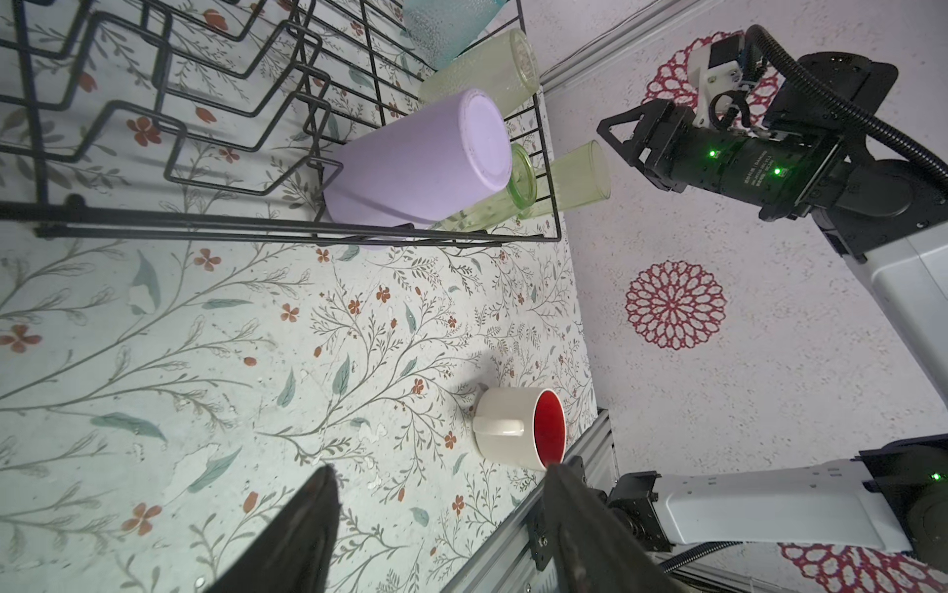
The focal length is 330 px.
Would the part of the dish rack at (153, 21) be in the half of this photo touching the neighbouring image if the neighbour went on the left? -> yes
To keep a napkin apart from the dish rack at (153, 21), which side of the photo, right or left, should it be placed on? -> right
